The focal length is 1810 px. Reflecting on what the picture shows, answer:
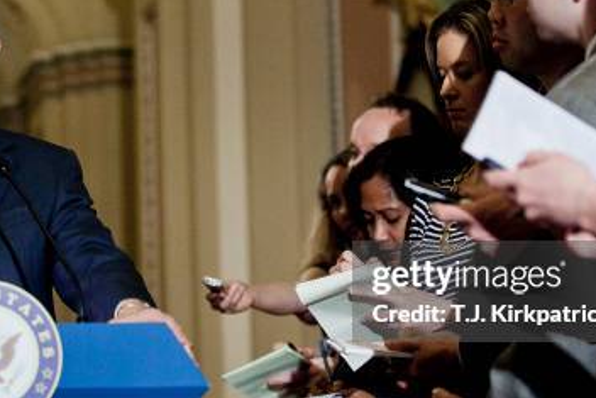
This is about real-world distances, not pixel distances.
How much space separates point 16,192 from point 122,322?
26.3 inches

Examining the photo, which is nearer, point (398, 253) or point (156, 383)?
point (156, 383)

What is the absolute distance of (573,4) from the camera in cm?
280

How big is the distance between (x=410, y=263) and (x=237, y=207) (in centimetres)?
593

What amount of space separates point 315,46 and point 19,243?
6598 mm

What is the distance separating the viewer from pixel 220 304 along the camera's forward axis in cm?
446

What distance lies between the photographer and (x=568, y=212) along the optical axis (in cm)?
232

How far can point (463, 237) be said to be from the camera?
12.1 ft

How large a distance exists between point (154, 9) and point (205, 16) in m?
1.12

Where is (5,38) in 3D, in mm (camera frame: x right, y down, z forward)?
(-2516, -1386, 15527)

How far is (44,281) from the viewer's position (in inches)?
128

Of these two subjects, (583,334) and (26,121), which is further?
(26,121)

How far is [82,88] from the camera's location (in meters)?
13.9

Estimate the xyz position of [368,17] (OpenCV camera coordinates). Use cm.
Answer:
(38, -98, 978)

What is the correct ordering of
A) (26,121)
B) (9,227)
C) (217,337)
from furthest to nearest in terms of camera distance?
1. (26,121)
2. (217,337)
3. (9,227)

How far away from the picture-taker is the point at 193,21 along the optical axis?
989cm

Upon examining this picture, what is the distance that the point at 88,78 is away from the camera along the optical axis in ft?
45.7

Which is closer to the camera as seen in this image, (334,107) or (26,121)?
(334,107)

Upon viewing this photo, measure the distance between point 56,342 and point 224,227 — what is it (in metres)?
7.14

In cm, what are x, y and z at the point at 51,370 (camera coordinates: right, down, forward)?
(-35, 24, 255)

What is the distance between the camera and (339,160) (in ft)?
17.6

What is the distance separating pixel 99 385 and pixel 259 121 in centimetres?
709

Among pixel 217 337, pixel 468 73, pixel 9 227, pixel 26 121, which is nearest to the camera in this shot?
pixel 9 227
